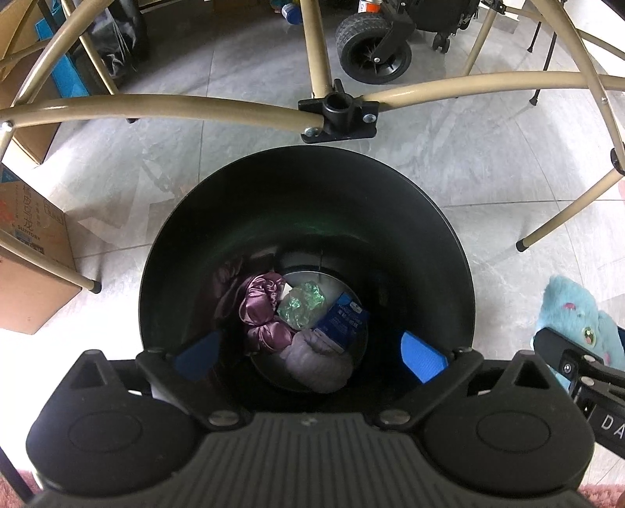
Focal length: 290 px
Question: How much more distant from the viewpoint is the point at [281, 220] than the point at [353, 169], in centimetres? Roughly is fine.
Answer: 5

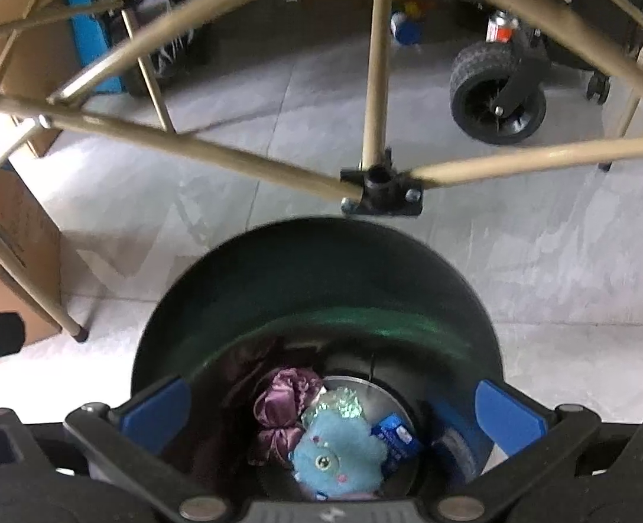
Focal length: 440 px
Question: How much more distant from the viewpoint is the point at [145, 89] than the point at [448, 338], in centimetres? Roughly is fine.
Answer: 57

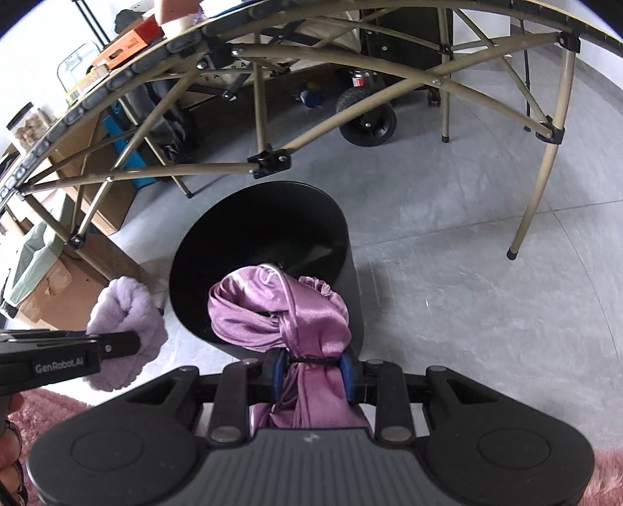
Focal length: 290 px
Question: How much more distant from the viewpoint is the point at [527, 236] than the point at [113, 417], in centimetres? Roughly is fine.
Answer: 47

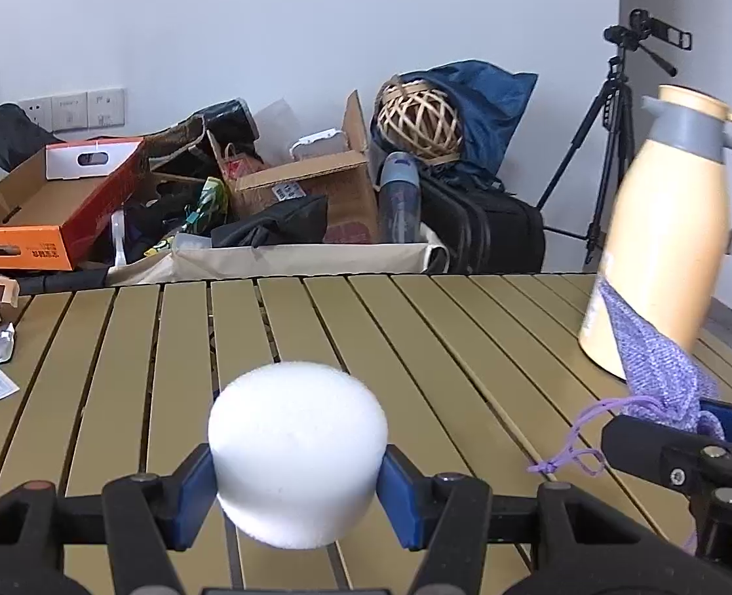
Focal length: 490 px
Question: How much more distant from the viewpoint is the point at [689, 278] than the point at [227, 552], in centimetres? Roughly is fine.
Answer: 16

